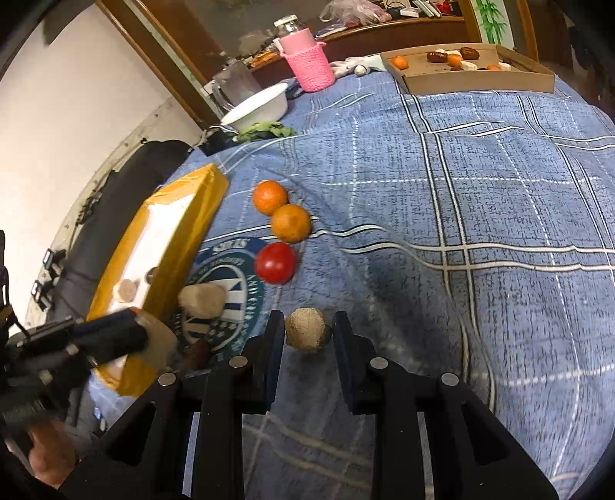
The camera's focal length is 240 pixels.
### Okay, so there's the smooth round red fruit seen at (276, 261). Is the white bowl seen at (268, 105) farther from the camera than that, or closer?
Farther.

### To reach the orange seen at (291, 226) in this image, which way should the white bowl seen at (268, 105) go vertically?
Down.

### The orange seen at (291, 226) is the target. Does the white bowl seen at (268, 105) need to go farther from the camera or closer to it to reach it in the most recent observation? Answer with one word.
Closer.

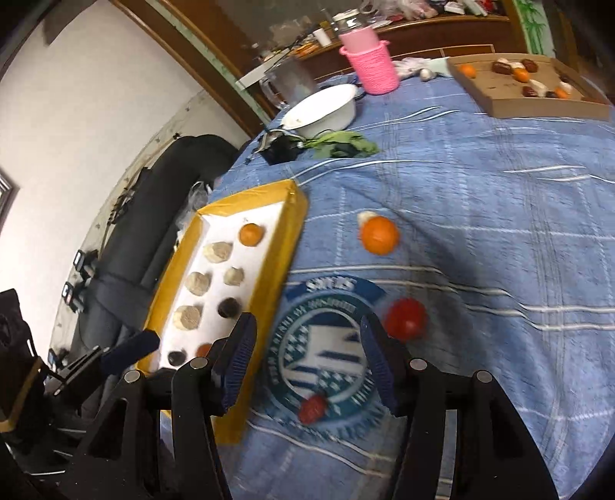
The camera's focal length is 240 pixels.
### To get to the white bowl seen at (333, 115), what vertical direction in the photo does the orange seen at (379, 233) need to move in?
Up.

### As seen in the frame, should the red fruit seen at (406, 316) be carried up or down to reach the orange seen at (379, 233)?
Up.

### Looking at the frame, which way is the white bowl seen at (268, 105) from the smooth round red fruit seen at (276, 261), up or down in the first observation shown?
Up.

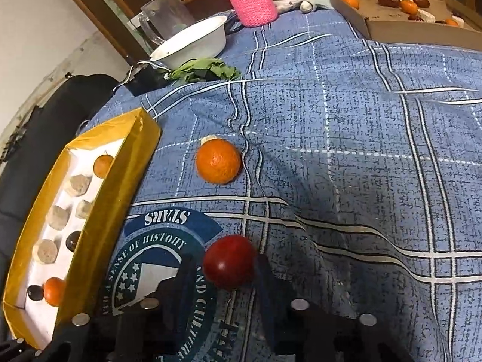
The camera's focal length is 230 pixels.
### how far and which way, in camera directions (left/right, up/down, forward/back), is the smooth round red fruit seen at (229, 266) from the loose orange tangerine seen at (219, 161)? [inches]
0.2 in right; 2.5 in down; 1.6 in back.

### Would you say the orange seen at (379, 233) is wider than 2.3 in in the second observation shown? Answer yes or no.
No.

